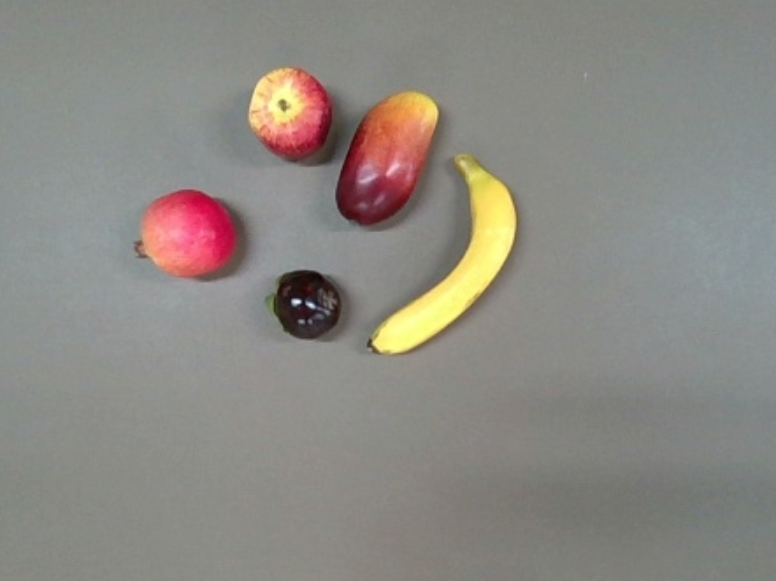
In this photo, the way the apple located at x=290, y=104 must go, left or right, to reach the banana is right.
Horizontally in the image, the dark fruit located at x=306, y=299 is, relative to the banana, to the left.
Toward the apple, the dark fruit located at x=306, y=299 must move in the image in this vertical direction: up.
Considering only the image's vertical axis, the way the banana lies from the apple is down.
